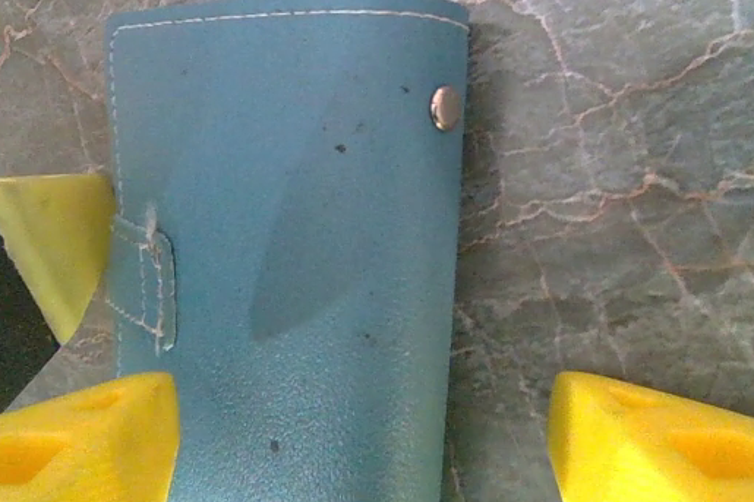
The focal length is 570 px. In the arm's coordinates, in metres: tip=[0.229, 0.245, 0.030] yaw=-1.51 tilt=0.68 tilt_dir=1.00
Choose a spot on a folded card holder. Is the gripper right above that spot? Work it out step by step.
Folded card holder: at (283, 173)
Where the gripper would land: (363, 397)
Error right in the image ≈ -0.010 m
Error up in the image ≈ 0.037 m
Image right, in the arm's axes = (cos(yaw), sin(yaw)) = (cos(-1.51), sin(-1.51)) = (0.061, -0.998)
Image up, in the arm's axes = (-sin(yaw), cos(yaw)) = (0.998, 0.061)
Move = error right × image right + error up × image up = -0.010 × (0.061, -0.998) + 0.037 × (0.998, 0.061) = (0.036, 0.012) m
Target = tip + move = (0.229, 0.245) + (0.036, 0.012) = (0.265, 0.257) m
Length of the move = √(0.036² + 0.012²) = 0.038 m
Lined up (within 0.02 m)? 0.038 ≥ 0.02, so no
